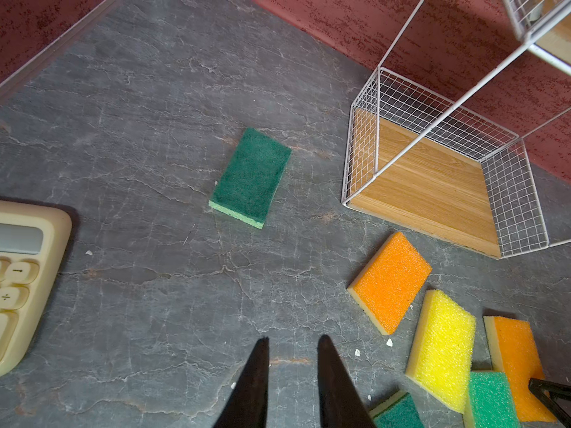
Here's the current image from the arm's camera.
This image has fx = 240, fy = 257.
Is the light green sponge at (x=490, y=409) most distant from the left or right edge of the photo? left
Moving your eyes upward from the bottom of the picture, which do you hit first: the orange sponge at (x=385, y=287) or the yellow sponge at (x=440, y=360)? the yellow sponge
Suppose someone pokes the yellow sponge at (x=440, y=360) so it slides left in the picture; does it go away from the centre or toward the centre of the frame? toward the centre
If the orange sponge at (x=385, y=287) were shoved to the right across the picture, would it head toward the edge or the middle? the edge
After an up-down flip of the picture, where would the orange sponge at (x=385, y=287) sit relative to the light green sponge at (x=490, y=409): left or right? left
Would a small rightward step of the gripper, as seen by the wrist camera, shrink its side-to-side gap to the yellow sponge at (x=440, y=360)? yes
